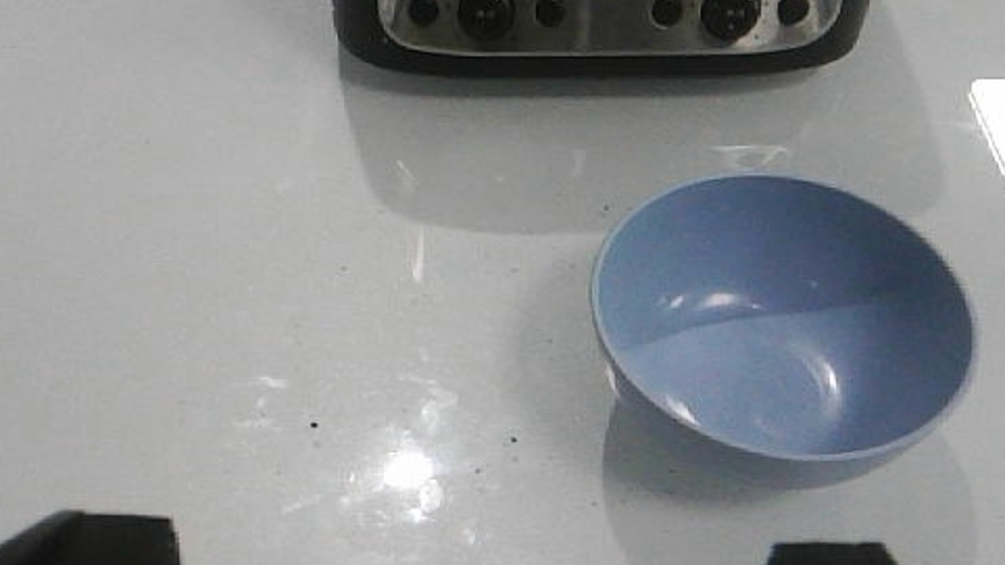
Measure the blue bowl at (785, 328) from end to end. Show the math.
Actual size ≈ 13.3 cm
Endpoints: (592, 278), (966, 380)
Size in pixels = √((966 − 592)² + (380 − 278)²) = 388 px
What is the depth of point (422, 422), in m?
0.40
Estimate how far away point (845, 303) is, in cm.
41.4
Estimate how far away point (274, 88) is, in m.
0.53
